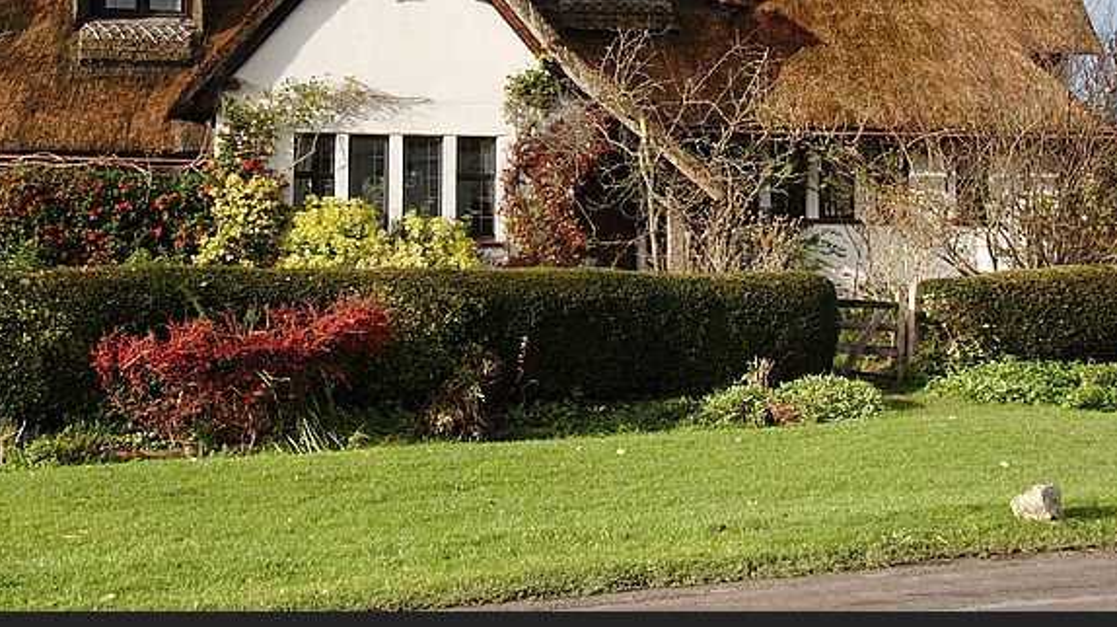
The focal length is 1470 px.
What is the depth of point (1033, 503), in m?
9.25
